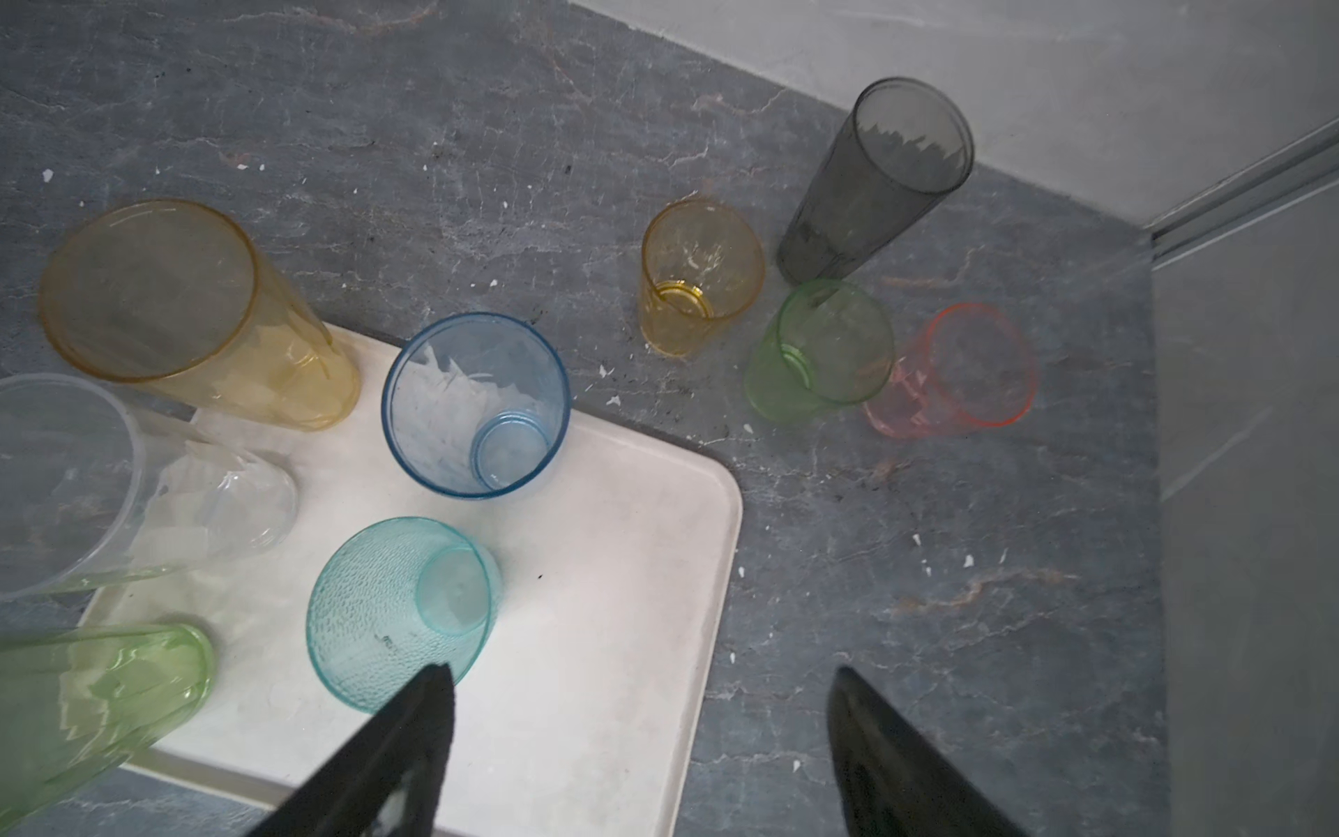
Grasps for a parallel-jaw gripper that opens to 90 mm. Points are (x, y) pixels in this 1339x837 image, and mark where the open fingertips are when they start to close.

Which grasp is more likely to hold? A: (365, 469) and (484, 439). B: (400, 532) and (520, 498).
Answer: A

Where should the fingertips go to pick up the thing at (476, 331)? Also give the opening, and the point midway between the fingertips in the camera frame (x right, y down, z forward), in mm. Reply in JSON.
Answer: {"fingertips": [[394, 465], [579, 455]], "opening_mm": 90, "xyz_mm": [-79, 19, 239]}

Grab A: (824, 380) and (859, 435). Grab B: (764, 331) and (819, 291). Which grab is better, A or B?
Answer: A

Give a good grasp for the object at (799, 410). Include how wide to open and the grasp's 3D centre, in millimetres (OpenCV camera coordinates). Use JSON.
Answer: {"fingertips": [[756, 418], [796, 359]], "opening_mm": 54, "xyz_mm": [92, -21, 328]}

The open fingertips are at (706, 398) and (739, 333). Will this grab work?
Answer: No

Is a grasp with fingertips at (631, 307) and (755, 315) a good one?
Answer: Yes

